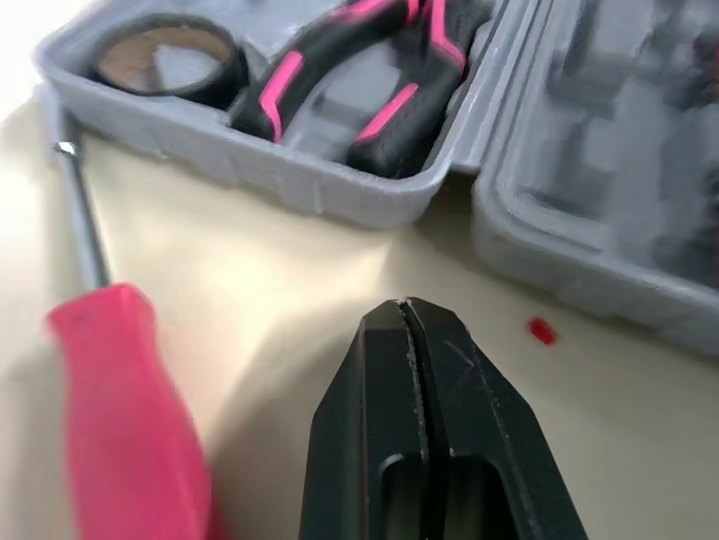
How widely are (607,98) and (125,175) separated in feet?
0.48

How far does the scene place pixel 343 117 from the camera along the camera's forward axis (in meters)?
0.13

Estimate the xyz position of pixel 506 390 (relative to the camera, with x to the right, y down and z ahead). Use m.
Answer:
(0.022, 0.018, 0.067)

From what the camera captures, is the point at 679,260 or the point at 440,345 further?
the point at 679,260

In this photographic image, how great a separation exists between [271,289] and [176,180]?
0.04 meters

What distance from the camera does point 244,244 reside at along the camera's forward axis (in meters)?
0.12

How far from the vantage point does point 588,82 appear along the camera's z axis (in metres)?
0.14

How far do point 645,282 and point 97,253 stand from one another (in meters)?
0.12

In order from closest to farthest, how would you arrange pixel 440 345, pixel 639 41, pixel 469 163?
1. pixel 440 345
2. pixel 469 163
3. pixel 639 41

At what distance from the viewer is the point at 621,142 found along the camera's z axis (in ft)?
0.43

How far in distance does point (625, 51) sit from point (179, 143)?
130mm

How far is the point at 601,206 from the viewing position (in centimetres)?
11.5

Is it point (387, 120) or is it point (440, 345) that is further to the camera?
point (387, 120)

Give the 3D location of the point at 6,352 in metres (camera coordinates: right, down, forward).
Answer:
(-0.081, 0.019, 0.103)

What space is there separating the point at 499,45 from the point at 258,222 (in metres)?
0.09

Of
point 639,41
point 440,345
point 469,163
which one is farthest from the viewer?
point 639,41

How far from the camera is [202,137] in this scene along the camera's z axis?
106 mm

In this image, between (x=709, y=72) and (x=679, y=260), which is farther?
(x=709, y=72)

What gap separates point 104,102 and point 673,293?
0.13 meters

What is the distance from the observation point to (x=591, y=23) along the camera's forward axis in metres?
0.14

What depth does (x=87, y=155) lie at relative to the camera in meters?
0.13

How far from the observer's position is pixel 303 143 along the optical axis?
125 millimetres

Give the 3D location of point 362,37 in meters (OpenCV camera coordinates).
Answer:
(0.001, -0.071, 0.137)
